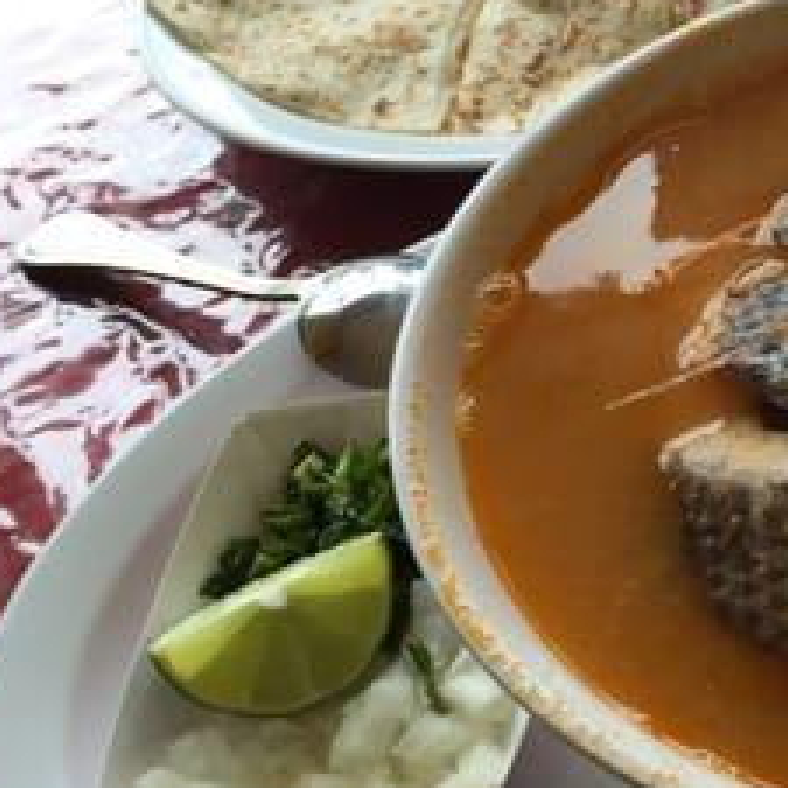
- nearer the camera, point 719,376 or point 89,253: point 719,376
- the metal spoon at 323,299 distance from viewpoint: 521 mm
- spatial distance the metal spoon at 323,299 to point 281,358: 15 mm
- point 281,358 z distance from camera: 525 mm
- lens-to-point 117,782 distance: 464 mm
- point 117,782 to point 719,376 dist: 128 mm
